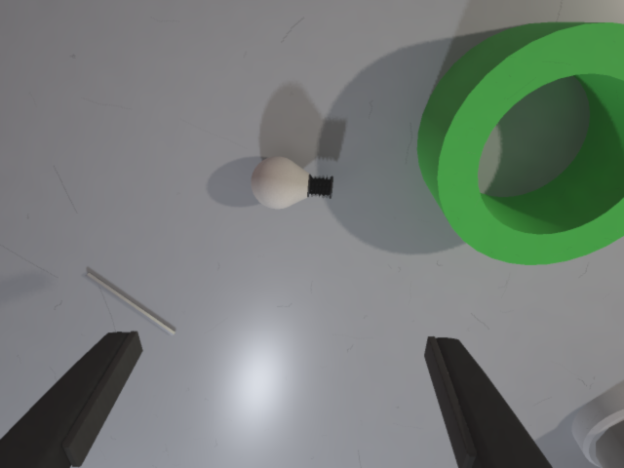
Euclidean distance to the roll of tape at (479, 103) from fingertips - 131 mm
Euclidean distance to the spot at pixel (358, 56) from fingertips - 158 mm
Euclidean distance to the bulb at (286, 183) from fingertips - 112 mm
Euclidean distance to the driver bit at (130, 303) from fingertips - 212 mm
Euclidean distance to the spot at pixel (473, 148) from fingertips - 126 mm
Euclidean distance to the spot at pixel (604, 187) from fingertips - 188 mm
